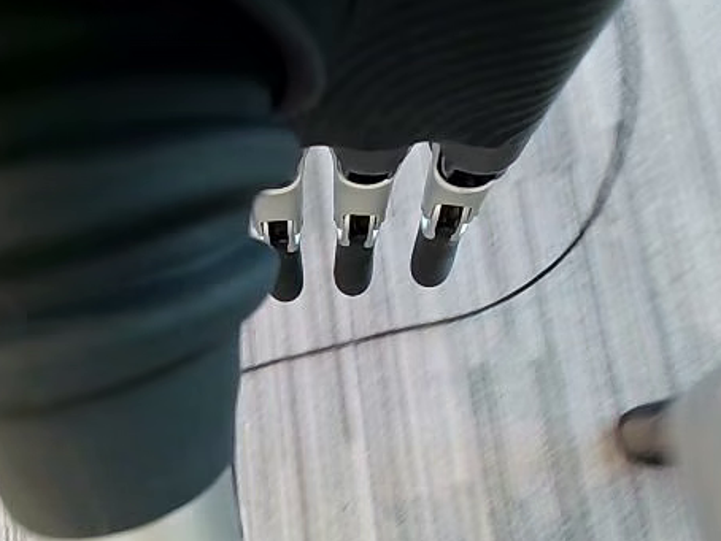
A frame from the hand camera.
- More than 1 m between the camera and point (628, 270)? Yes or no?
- no
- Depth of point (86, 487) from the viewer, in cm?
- 5.6 cm
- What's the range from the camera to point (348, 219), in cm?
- 16.4 cm
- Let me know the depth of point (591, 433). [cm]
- 50.7 cm
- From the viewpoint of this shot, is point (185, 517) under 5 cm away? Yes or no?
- no
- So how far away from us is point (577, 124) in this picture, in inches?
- 22.7 in
